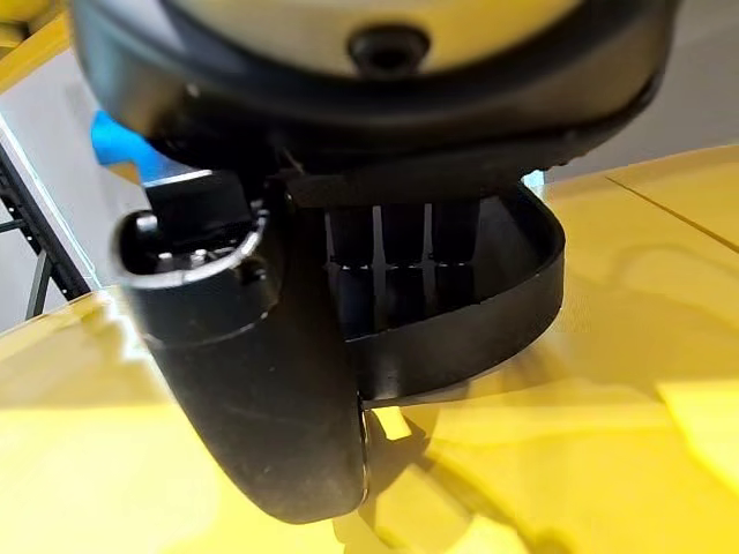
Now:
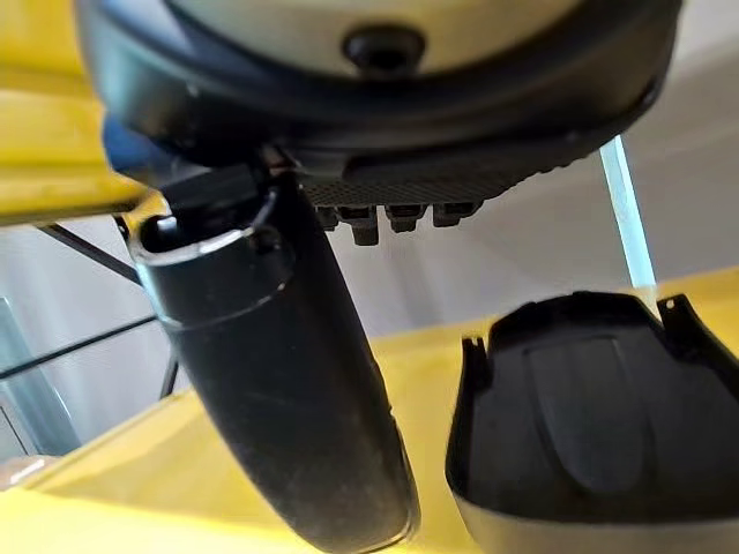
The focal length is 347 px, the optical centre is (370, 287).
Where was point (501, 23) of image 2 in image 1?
on the gripper
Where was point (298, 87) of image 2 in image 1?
on the gripper
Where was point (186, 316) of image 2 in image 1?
on the gripper
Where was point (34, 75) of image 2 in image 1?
out of view
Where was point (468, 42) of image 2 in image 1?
on the gripper
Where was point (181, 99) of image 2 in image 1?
on the gripper
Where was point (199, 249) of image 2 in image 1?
moved
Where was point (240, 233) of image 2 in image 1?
moved
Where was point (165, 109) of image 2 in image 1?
on the gripper
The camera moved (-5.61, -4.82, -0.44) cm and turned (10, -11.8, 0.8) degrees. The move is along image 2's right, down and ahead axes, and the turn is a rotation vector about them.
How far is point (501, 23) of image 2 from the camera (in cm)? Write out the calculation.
Match in image 1: it moves with the camera, so can't triangulate
Estimated depth ≈ 4.0 cm
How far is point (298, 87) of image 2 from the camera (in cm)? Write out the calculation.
Match in image 1: it moves with the camera, so can't triangulate
Estimated depth ≈ 4.6 cm
